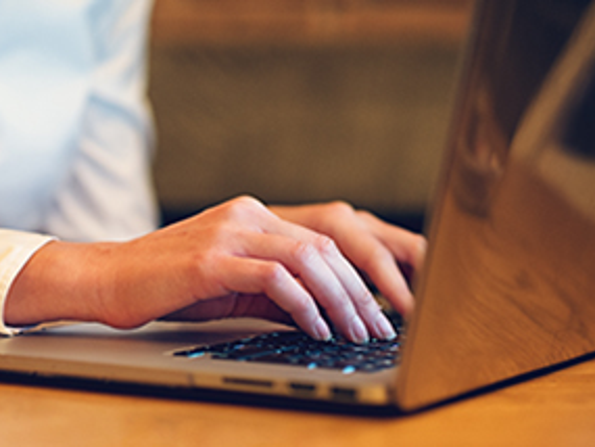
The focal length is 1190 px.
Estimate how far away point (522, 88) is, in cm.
47.4
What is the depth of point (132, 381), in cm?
54.6
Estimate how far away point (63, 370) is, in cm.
56.0
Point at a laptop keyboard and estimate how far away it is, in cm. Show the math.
Position in the image: (305, 351)
Edge pixels: (174, 354), (397, 354)
Apparent size = 397 - 174 = 223 px
Physical size ≈ 11.0 cm
Depth = focal length * physical size / apparent size = 1190 * 11.0 / 223 = 58.7 cm
